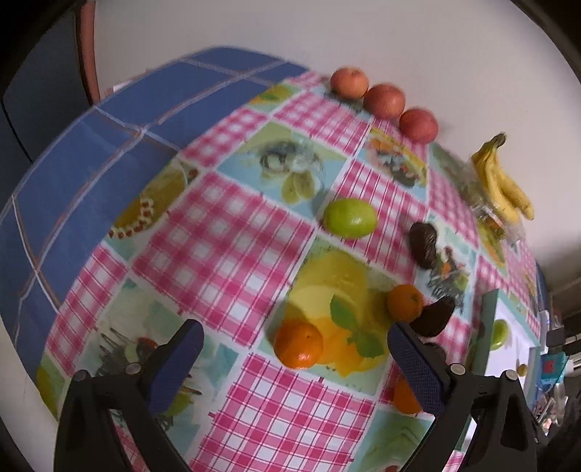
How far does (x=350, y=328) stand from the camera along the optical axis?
0.584ft

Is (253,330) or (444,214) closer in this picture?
(253,330)

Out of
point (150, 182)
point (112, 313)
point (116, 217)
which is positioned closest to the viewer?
point (112, 313)

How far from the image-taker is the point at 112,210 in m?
0.161

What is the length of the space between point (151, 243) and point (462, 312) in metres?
0.349

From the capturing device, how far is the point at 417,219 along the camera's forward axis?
0.809ft

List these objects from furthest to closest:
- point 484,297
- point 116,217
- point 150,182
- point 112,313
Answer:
point 484,297
point 150,182
point 116,217
point 112,313

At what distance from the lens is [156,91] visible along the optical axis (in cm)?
24.1

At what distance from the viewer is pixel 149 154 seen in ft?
0.634

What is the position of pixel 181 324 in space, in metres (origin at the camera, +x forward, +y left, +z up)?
(0.147, 0.085, -0.052)

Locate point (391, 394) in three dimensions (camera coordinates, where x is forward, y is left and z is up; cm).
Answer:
(16.2, -9.0, -12.8)

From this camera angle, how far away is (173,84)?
255 millimetres

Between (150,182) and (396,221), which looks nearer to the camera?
(150,182)

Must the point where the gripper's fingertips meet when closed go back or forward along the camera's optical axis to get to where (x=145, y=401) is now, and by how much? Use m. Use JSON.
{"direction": "back", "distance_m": 0.082}

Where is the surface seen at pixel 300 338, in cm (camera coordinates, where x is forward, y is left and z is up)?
(13.8, -0.4, -5.4)

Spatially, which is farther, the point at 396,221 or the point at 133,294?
the point at 396,221

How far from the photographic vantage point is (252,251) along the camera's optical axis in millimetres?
183

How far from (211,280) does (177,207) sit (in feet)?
0.252

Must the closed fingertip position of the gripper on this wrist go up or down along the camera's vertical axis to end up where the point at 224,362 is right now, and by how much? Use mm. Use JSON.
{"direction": "down", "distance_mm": 44}

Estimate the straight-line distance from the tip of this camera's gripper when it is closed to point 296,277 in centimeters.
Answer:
5.6

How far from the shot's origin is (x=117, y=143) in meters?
0.189

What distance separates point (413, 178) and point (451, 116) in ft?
0.788

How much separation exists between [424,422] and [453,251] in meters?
0.219

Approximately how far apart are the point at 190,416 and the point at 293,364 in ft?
0.298

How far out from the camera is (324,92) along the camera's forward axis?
0.322 m

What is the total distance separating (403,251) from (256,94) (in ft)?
1.003

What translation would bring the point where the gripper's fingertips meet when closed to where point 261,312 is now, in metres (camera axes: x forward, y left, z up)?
(0.036, 0.025, -0.009)
